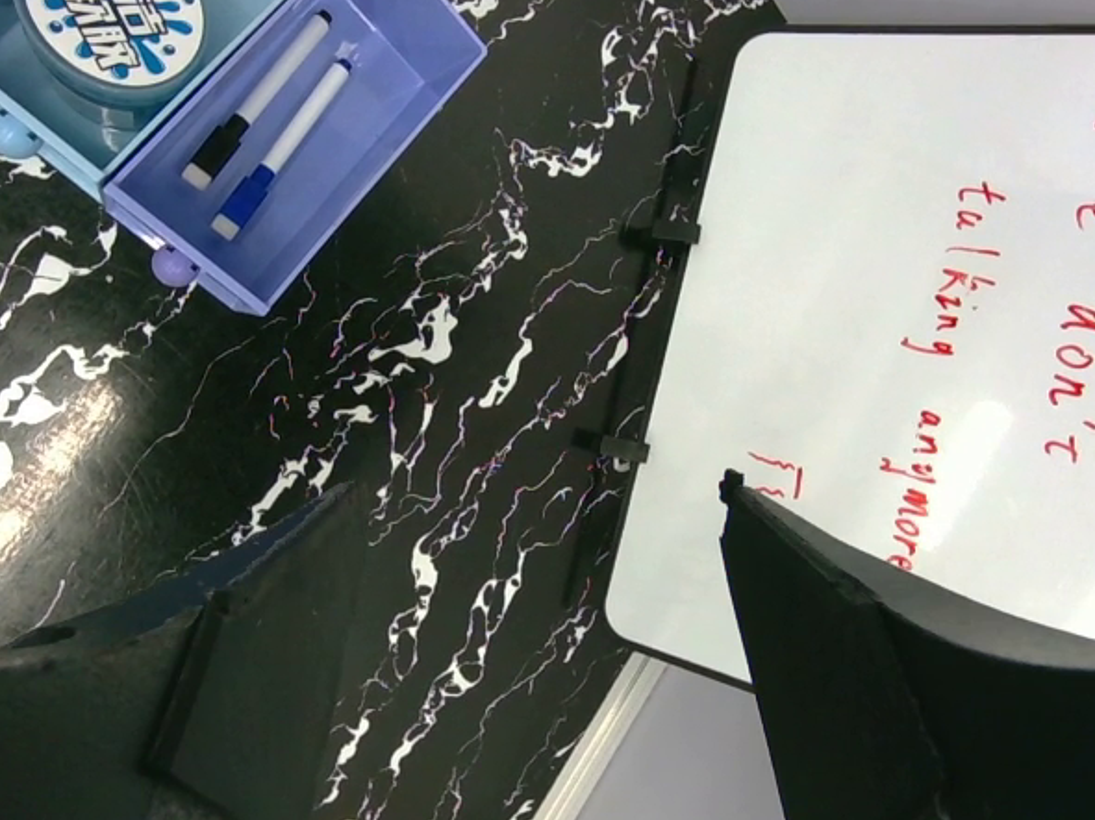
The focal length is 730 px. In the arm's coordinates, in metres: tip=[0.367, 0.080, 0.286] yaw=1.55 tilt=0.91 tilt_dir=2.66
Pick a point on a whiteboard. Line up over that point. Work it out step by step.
Whiteboard: pixel (914, 430)
Going straight down, the gripper lands at: (287, 404)
Offset right in the image ≈ 0.318 m
Offset up in the image ≈ -0.019 m
Image right, in the arm's axes = (cos(yaw), sin(yaw)) = (cos(1.55), sin(1.55)) = (0.021, 1.000)
Image up, in the arm's axes = (-sin(yaw), cos(yaw)) = (-1.000, 0.021)
Move = offset right × image right + offset up × image up = 0.318 × (0.021, 1.000) + (-0.019) × (-1.000, 0.021) = (0.026, 0.318) m
Goal = tip + move = (0.367, 0.080) + (0.026, 0.318) = (0.393, 0.398) m
Distance to move = √(0.026² + 0.318²) = 0.319 m
Lined up already (within 0.02 m)? 0.319 ≥ 0.02, so no
